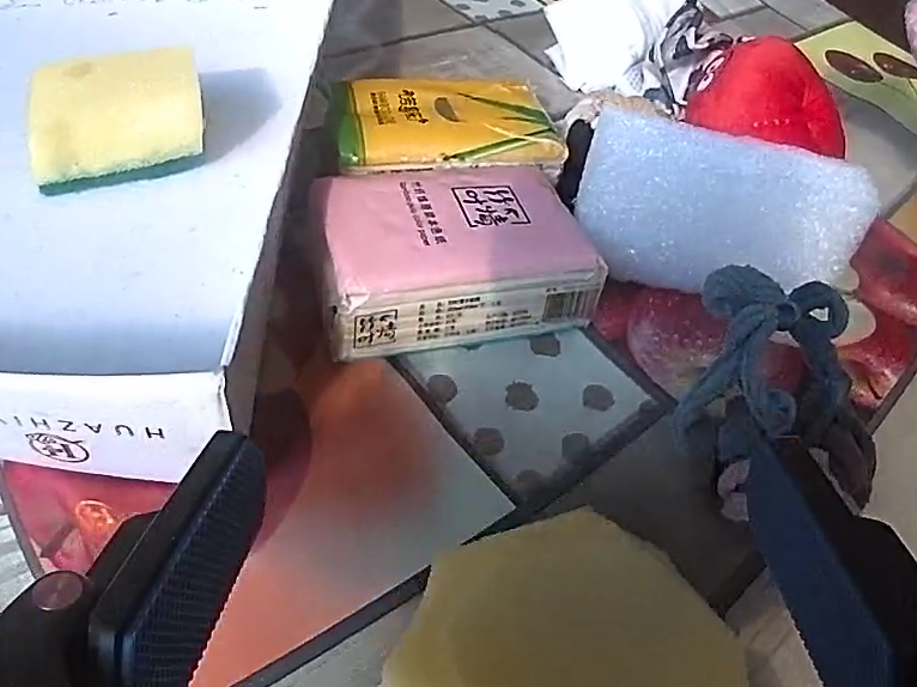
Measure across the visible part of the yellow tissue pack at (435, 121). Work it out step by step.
Physical span ≈ 6.8 cm
Edge pixels: (335, 126), (547, 117)
Apparent span = sqrt((547 - 335)^2 + (126 - 117)^2) = 212 px
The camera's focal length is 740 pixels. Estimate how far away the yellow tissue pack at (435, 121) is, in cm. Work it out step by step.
Depth = focal length * physical span / apparent span = 740 * 6.8 / 212 = 23.7 cm
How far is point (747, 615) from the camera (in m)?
0.154
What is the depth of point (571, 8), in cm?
31.0
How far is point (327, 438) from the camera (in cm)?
16.9
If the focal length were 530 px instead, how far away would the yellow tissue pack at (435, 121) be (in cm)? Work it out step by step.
Depth = focal length * physical span / apparent span = 530 * 6.8 / 212 = 17.0 cm
